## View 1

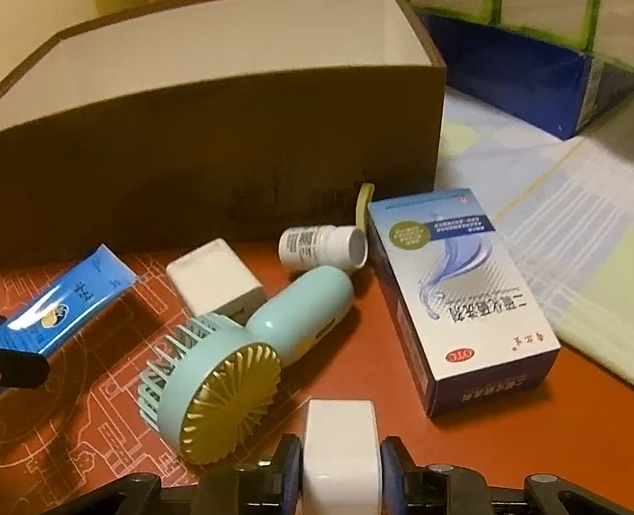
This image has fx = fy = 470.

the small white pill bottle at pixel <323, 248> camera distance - 265 mm.
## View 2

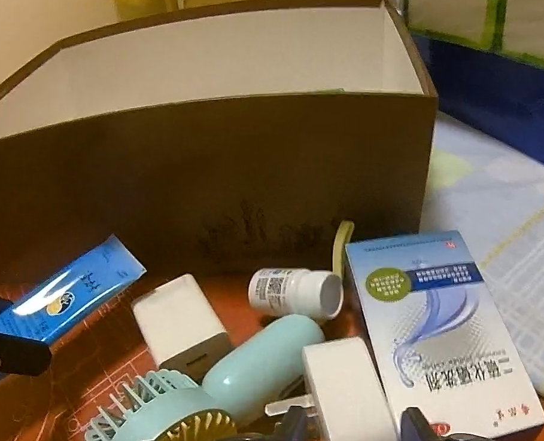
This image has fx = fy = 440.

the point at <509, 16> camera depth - 292 mm.
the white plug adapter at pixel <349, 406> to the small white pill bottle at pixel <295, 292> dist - 79 mm.
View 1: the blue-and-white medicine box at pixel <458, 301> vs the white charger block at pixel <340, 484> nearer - The white charger block.
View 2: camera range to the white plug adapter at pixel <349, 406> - 157 mm.
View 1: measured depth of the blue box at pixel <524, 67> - 369 mm.
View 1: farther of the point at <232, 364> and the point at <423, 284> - The point at <423, 284>.
